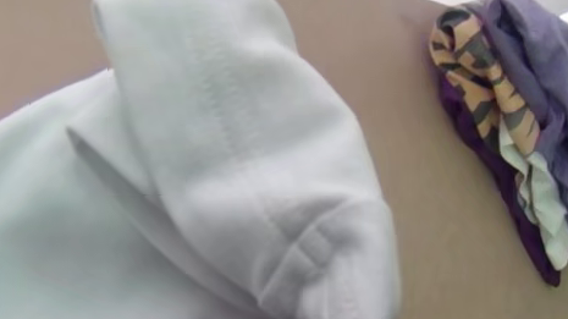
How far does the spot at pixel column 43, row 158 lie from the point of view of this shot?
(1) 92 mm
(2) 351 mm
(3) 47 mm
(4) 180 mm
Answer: 4
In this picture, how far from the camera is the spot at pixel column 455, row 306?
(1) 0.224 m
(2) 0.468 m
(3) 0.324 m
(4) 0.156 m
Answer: 3
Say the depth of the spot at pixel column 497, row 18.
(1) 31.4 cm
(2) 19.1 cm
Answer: 1
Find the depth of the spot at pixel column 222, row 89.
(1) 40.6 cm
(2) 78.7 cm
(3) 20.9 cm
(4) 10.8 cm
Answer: 4
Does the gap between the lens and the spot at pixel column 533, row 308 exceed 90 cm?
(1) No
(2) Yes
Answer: 1
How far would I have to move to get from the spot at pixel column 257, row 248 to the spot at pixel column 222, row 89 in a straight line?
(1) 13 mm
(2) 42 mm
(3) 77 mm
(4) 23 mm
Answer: 2
